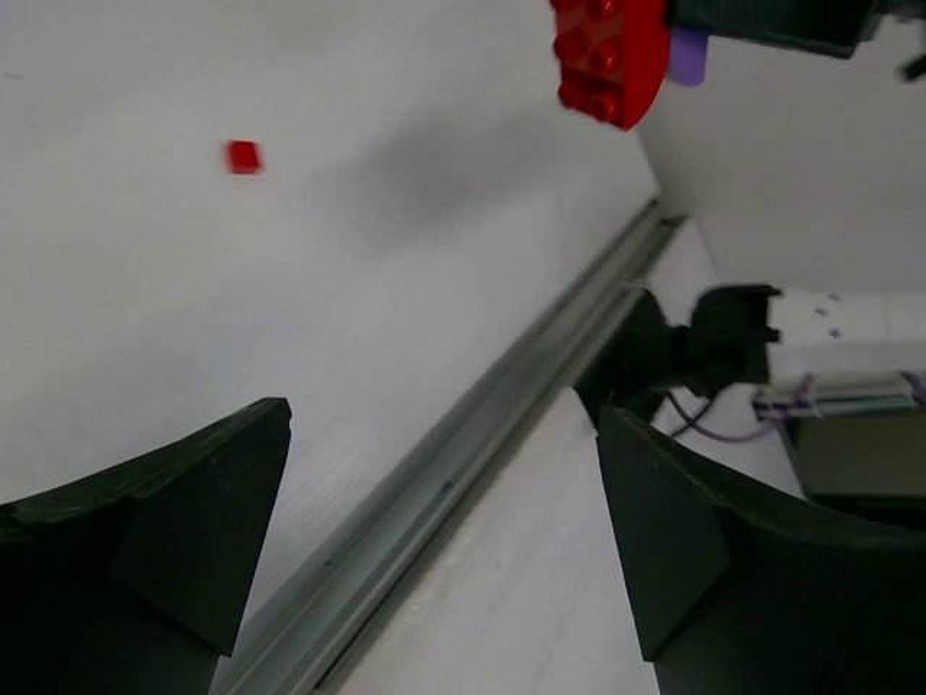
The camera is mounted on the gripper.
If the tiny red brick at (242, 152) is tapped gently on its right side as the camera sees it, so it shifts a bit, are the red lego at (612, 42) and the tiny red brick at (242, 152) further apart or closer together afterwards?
further apart
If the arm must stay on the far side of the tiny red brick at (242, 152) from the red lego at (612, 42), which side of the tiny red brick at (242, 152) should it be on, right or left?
left
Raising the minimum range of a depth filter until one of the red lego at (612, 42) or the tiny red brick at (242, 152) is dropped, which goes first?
the red lego
